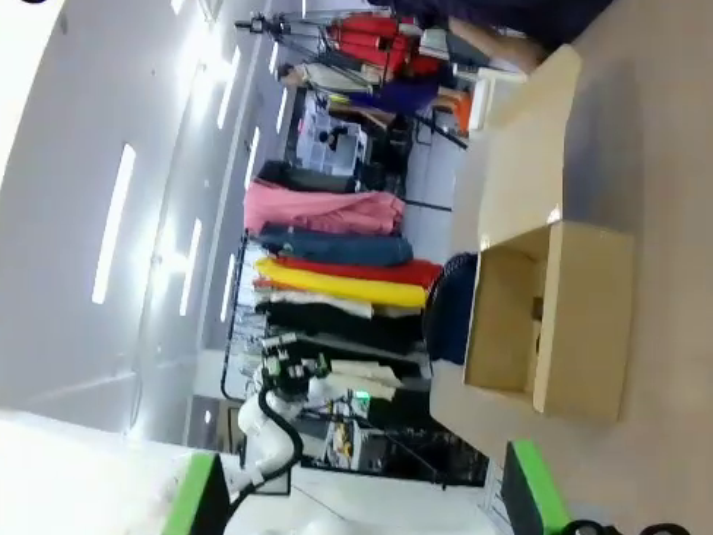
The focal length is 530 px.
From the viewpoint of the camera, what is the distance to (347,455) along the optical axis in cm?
303.1

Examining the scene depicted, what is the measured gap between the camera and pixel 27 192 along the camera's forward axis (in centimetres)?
223.2

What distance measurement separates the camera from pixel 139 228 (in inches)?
154.44

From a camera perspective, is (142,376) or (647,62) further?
(142,376)

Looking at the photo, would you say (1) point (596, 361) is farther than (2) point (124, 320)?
No

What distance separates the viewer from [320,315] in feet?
6.982

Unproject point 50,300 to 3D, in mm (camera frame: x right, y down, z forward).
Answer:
(-1697, 159, 2600)

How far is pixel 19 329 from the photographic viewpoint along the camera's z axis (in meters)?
2.291

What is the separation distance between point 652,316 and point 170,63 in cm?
430.5

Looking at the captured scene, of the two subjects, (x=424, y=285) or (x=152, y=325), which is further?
(x=152, y=325)

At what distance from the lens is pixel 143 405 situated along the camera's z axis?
173.65 inches

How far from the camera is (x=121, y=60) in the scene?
3.046 meters

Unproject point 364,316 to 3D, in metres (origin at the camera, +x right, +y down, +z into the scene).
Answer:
(0.032, 0.194, 2.096)

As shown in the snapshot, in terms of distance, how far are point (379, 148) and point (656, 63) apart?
19.916 feet

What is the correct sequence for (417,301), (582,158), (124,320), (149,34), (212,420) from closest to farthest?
(582,158)
(417,301)
(149,34)
(124,320)
(212,420)

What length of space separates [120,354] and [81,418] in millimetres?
753

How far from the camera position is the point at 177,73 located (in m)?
4.140

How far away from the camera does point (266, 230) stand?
89.06 inches

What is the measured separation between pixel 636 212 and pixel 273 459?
903mm

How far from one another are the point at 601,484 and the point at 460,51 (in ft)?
12.218

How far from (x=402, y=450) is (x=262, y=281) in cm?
172.9

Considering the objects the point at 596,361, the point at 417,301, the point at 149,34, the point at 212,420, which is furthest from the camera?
the point at 212,420

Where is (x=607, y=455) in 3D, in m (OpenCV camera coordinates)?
(0.243, 0.178, 0.450)
